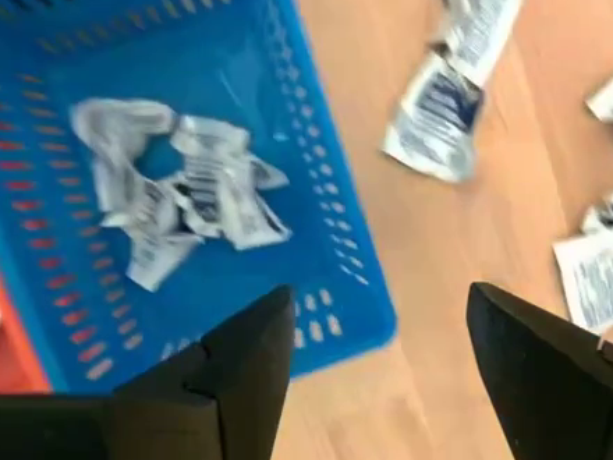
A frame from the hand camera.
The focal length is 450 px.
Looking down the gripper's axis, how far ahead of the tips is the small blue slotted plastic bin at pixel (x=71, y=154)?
Along the gripper's pointing direction, the small blue slotted plastic bin at pixel (x=71, y=154) lies ahead of the fingertips by 85 mm.

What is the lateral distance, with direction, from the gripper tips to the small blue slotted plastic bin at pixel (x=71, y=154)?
Relative to the jaws, the side-to-side position of the small blue slotted plastic bin at pixel (x=71, y=154) is 117 mm to the left.

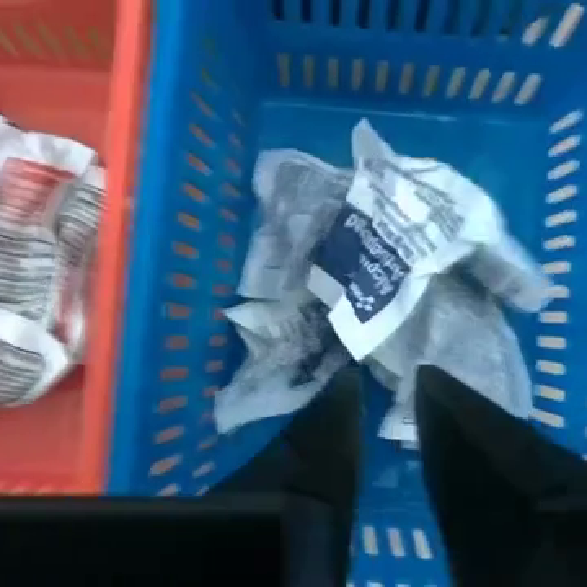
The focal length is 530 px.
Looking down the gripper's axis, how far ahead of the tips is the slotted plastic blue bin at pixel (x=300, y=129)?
Along the gripper's pointing direction, the slotted plastic blue bin at pixel (x=300, y=129) lies ahead of the fingertips by 72 mm.

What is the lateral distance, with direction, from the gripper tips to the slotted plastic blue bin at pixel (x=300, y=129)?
Relative to the jaws, the side-to-side position of the slotted plastic blue bin at pixel (x=300, y=129) is 20 mm to the left.

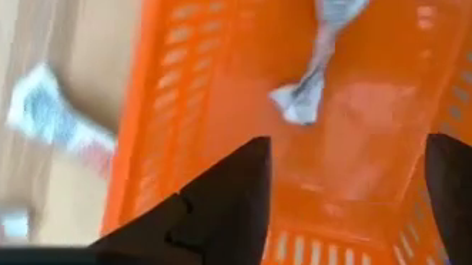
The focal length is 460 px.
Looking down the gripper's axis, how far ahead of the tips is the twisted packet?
Along the gripper's pointing direction, the twisted packet lies ahead of the fingertips by 67 mm.

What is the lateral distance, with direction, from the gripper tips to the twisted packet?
Relative to the jaws, the side-to-side position of the twisted packet is 4 mm to the left.

